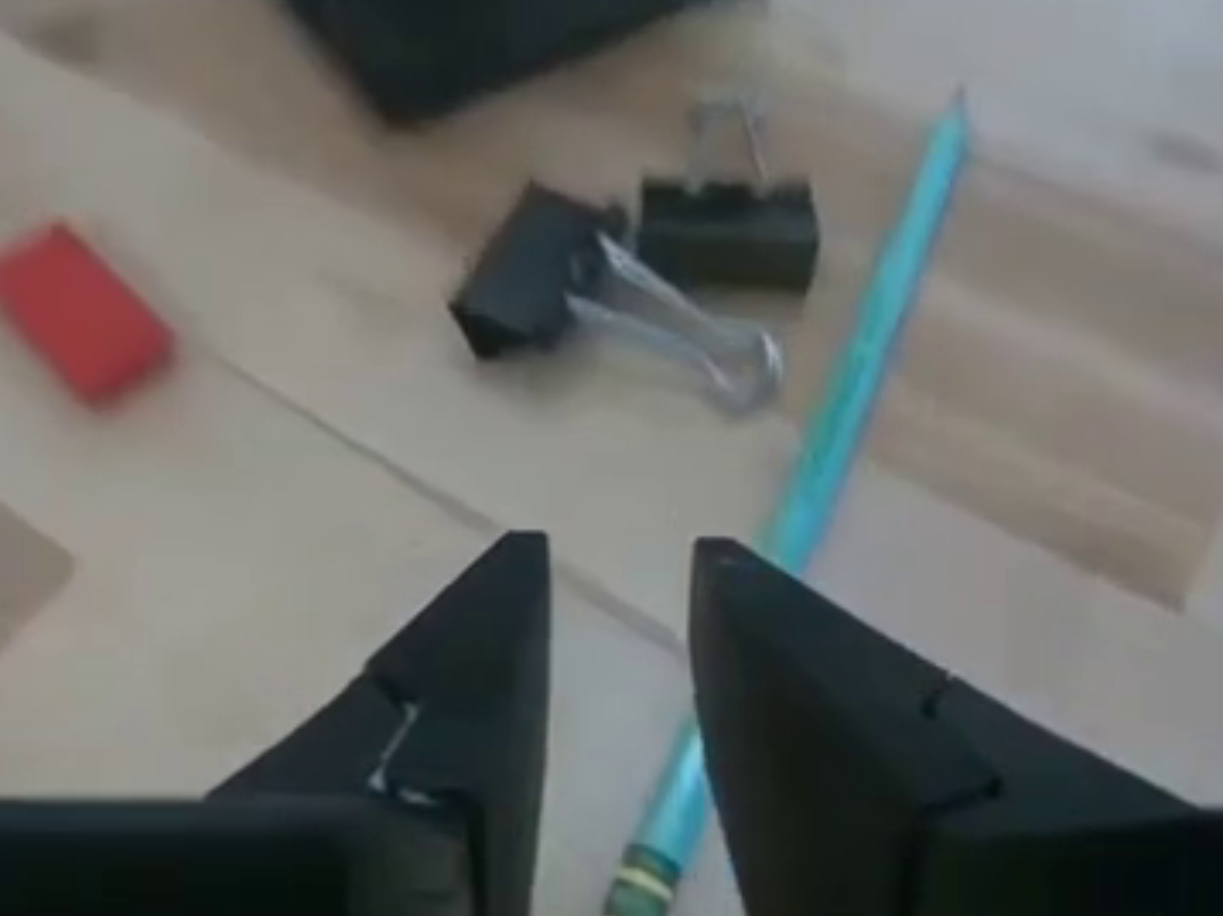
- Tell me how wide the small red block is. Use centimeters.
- 2.1 centimetres
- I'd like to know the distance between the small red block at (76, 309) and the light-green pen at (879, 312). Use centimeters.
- 14.9 centimetres
